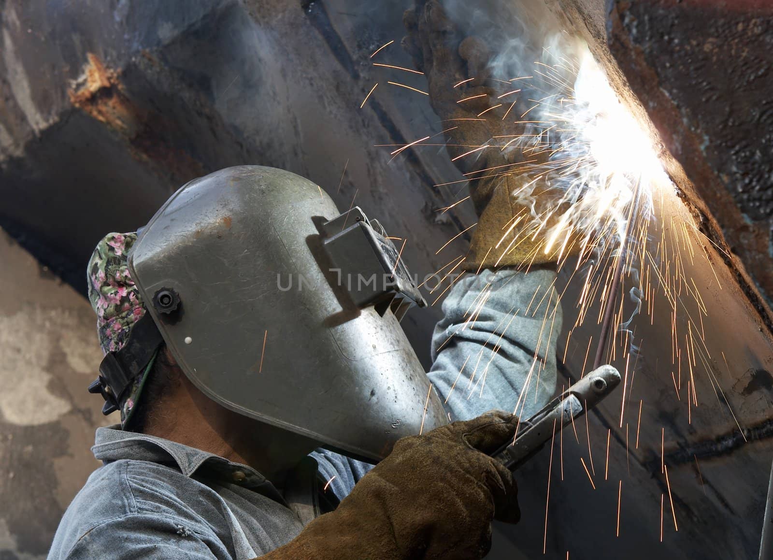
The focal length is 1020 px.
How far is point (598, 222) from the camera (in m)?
1.010
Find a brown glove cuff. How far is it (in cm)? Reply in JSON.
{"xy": [515, 234], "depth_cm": 103.1}
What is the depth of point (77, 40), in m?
1.221
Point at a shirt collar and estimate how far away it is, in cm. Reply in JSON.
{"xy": [179, 457], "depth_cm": 89.8}
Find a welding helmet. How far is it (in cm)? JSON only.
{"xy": [286, 309], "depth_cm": 92.5}
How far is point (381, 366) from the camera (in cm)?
94.5
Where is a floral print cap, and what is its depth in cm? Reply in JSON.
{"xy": [116, 305], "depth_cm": 95.0}
